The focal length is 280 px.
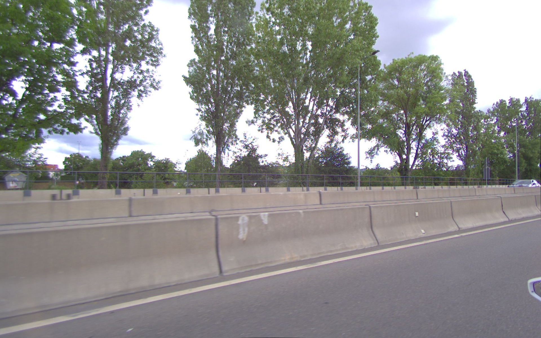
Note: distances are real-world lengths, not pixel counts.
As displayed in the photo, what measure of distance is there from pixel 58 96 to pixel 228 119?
35.5ft

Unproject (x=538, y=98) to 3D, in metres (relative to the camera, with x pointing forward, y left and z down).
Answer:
(65.15, -62.42, -16.41)

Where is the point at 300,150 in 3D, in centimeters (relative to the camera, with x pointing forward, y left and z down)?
(2655, -269, -187)

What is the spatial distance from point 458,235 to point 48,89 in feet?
68.9

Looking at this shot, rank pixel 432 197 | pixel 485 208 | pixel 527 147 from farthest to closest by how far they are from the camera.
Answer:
pixel 527 147, pixel 485 208, pixel 432 197

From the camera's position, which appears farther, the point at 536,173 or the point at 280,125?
the point at 536,173

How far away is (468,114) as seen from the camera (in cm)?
4601

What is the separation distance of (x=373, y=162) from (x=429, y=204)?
3788 cm

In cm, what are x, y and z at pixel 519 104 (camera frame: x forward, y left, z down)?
(6610, -5878, -1527)

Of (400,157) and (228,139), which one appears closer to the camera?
(228,139)

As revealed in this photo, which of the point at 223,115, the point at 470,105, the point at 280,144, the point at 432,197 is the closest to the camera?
the point at 432,197

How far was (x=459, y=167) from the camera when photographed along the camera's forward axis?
153 ft

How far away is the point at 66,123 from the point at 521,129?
290 ft

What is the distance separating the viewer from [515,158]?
6316 centimetres

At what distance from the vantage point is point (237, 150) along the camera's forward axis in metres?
27.9

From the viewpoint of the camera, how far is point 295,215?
497cm

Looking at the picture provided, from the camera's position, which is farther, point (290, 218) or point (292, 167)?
point (292, 167)

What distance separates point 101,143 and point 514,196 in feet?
68.5

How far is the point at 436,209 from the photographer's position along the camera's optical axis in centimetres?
758

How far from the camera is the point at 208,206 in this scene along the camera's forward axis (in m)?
4.45

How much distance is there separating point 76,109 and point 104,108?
2959 millimetres

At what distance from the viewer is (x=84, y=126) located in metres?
19.6

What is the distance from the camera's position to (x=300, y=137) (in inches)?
1032
